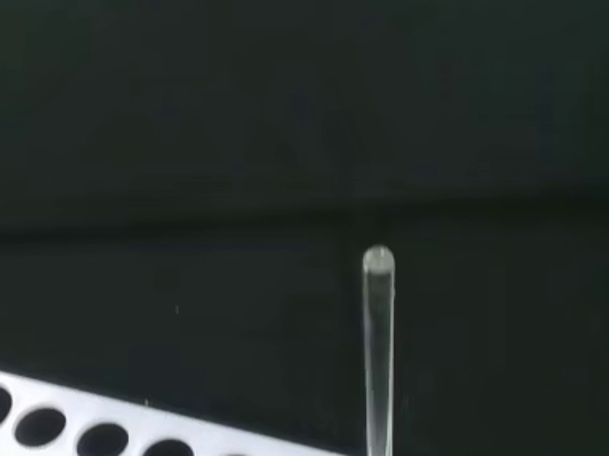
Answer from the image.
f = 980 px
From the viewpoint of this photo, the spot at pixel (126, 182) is 64 cm away.
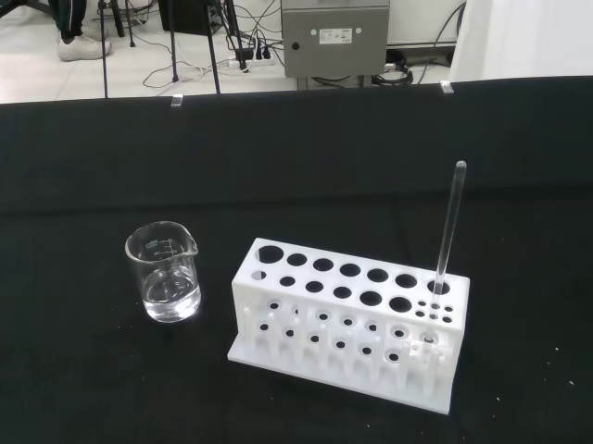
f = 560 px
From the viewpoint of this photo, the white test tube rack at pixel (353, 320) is 55 cm away.
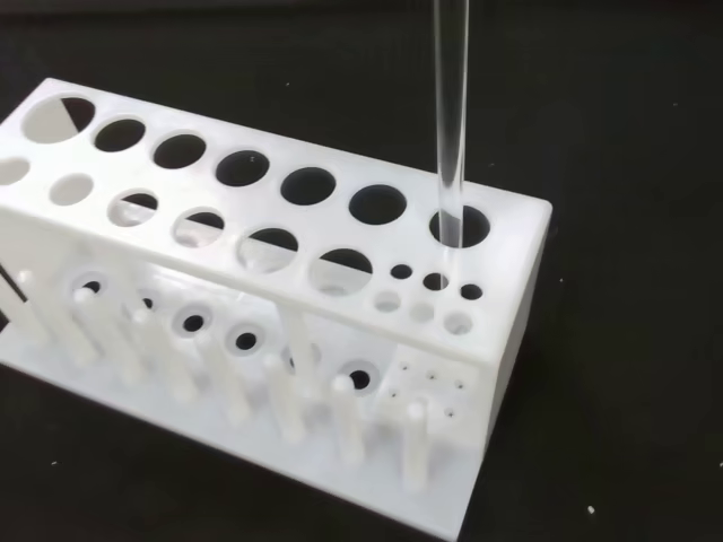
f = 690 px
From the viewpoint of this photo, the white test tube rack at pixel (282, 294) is 23 cm away.
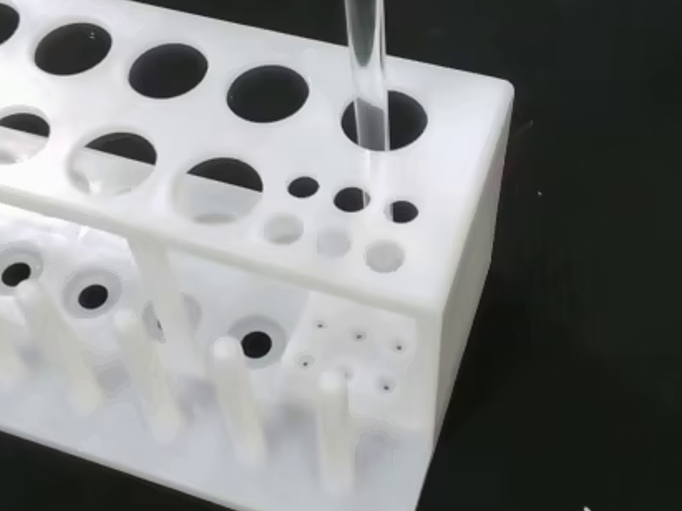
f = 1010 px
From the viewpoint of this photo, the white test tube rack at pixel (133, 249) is 25 cm away.
